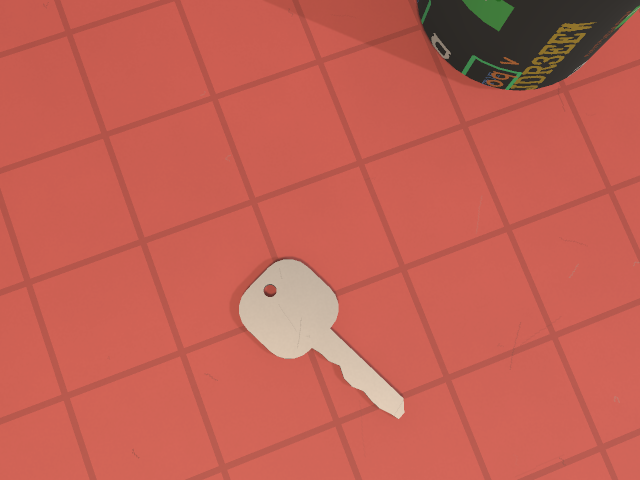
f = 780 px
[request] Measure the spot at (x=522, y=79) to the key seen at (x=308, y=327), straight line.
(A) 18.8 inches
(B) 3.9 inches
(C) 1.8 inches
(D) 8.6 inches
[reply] (B) 3.9 inches
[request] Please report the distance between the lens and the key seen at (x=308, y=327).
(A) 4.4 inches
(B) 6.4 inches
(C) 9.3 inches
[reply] (C) 9.3 inches
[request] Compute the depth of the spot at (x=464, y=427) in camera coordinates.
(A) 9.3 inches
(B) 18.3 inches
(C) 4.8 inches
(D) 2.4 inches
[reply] (A) 9.3 inches
